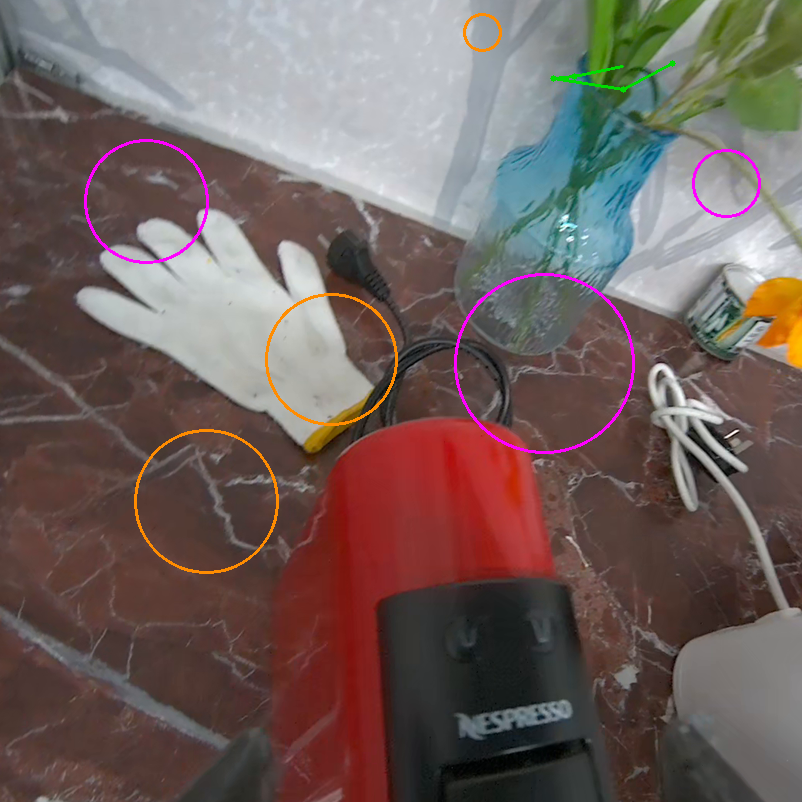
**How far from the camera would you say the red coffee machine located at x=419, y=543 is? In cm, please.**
15.9

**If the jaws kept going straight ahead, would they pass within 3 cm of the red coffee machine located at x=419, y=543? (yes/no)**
yes

